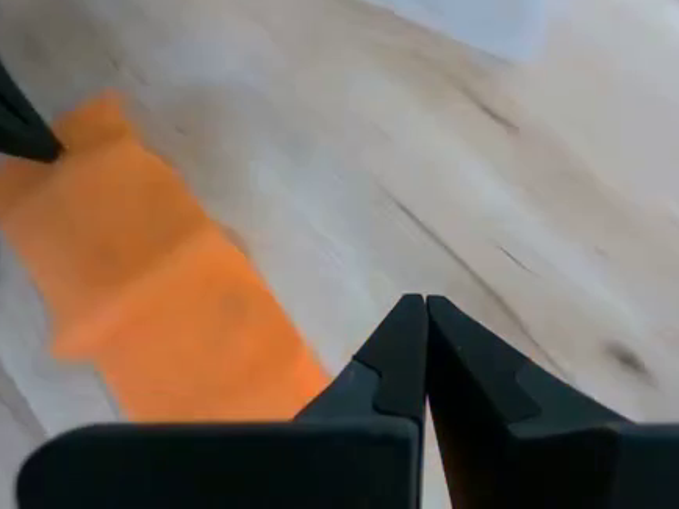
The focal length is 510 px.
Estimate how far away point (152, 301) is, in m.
0.27
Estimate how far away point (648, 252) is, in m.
0.23
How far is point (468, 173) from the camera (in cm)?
25.3
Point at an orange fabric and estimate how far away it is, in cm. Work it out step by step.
Location: (166, 312)
Endpoints: (58, 356), (222, 233)
Apparent size = √((222 − 58)² + (356 − 233)²) = 205 px
Real size ≈ 11.2 cm
Distance from the camera = focal length × real size ÷ apparent size = 510 × 11.2 ÷ 205 = 27.9 cm
